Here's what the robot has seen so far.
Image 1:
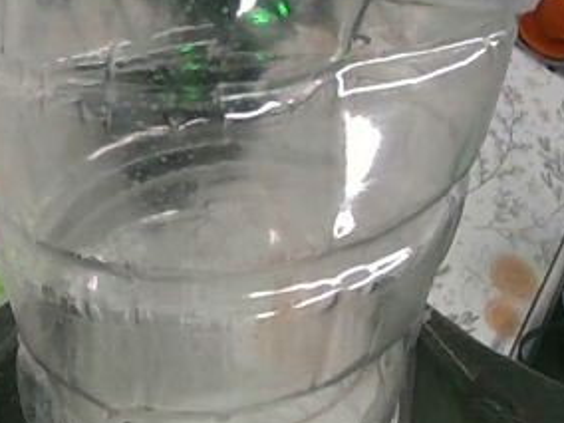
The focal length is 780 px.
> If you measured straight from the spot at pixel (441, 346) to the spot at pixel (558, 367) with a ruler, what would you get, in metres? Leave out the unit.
0.496
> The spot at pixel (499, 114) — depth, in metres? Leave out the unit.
0.713
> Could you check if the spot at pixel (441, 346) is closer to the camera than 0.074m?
no
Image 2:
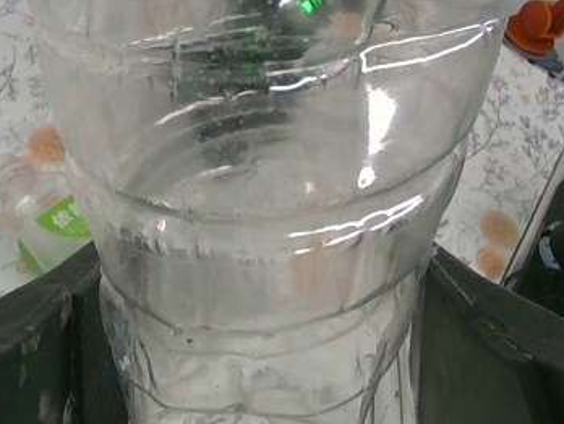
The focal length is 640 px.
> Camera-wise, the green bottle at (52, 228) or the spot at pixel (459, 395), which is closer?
spot at pixel (459, 395)
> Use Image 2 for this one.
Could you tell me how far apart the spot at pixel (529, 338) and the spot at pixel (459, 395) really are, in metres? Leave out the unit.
0.019
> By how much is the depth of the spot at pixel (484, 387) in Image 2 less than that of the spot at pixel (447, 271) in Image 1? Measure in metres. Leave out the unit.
0.509
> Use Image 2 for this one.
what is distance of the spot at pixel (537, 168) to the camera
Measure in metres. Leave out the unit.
0.666
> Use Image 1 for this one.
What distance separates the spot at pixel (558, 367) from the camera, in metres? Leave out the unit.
0.564
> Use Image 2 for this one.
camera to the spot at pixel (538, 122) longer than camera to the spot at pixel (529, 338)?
yes
